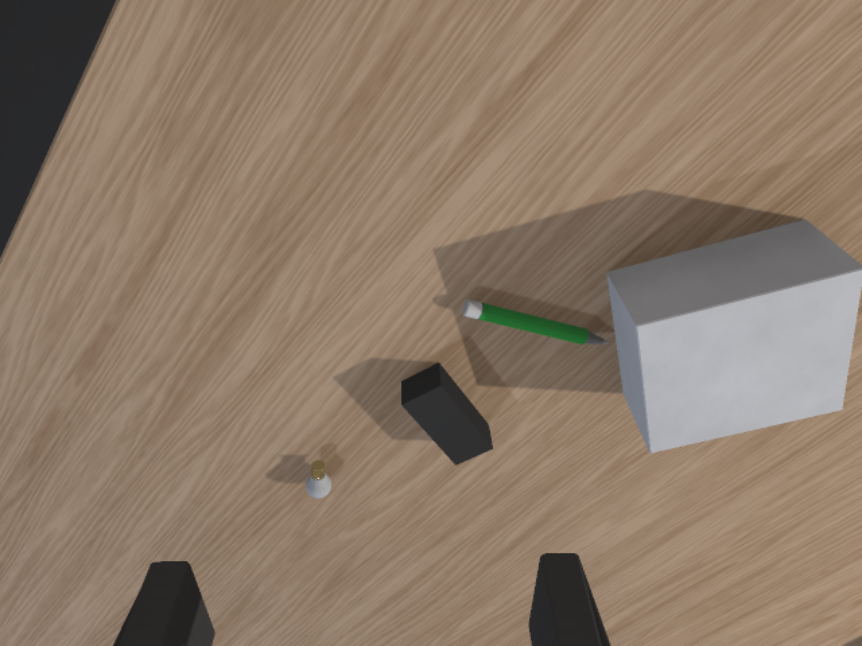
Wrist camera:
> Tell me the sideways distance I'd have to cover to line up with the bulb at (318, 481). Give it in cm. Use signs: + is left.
+7.5
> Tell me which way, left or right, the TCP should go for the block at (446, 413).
right
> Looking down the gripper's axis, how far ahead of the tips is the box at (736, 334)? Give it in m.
0.237
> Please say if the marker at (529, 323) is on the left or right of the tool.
right
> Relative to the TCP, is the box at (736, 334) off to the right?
Yes.
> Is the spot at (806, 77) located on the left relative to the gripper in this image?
No.
